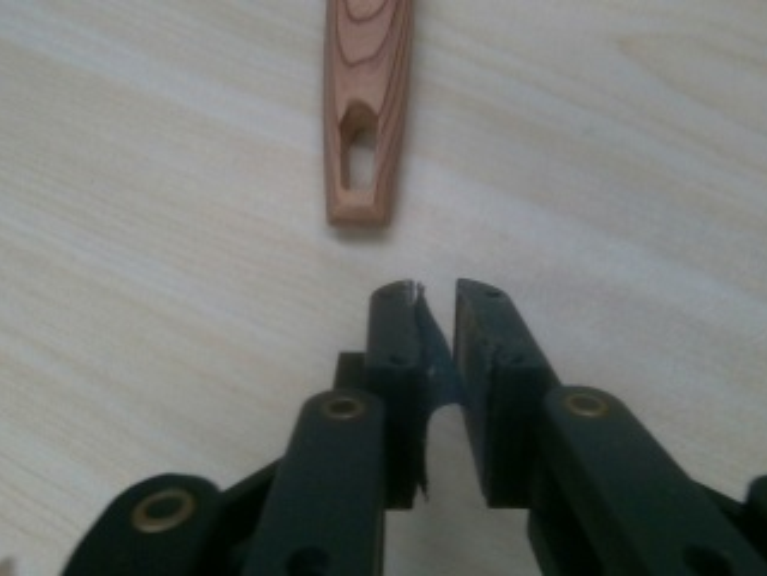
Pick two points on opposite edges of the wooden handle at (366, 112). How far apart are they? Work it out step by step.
Actual span ≈ 2.1 cm
Edges: (323, 111), (402, 113)
Span in the image = √((402 − 323)² + (113 − 111)²) = 79 px
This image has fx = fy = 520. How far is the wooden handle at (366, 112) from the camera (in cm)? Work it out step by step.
Distance from the camera = focal length × actual span / span in the image = 520 × 2.1 / 79 = 13.8 cm
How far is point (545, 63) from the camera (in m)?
0.148
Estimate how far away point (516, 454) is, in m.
0.076
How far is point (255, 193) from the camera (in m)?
0.147
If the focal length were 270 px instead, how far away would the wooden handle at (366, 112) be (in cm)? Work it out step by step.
Distance from the camera = focal length × actual span / span in the image = 270 × 2.1 / 79 = 7.2 cm
